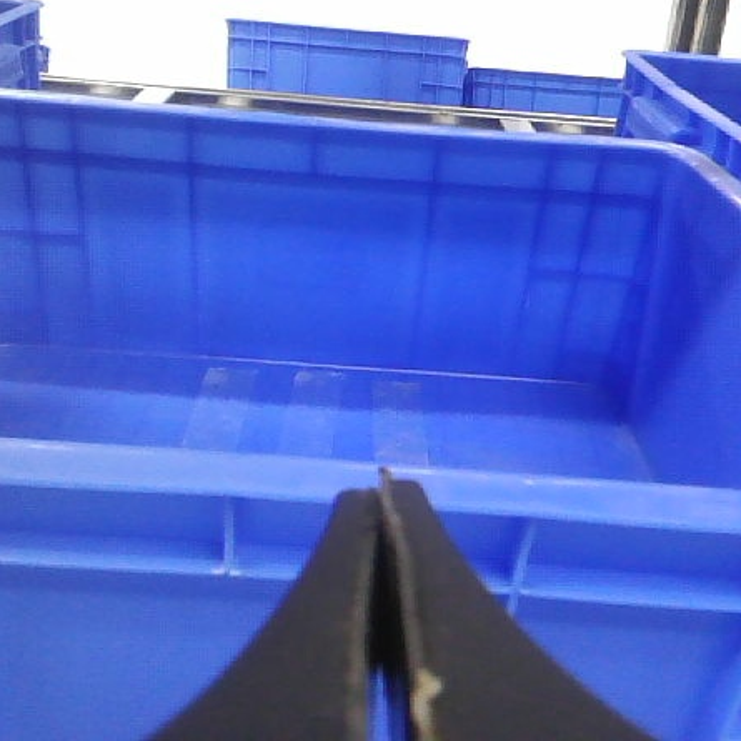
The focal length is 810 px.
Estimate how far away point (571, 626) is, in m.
0.201
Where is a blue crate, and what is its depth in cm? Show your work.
Location: (305, 59)
Edges: (229, 53), (463, 73)
Apparent size = √((463 - 229)² + (73 - 53)²) = 235 px
Physical size ≈ 32.7 cm
Distance = focal length · physical size / apparent size = 810 · 32.7 / 235 = 112.7 cm
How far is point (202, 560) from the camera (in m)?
0.189
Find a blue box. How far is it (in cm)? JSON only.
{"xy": [553, 92], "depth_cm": 130.2}
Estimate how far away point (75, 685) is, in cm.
21.2
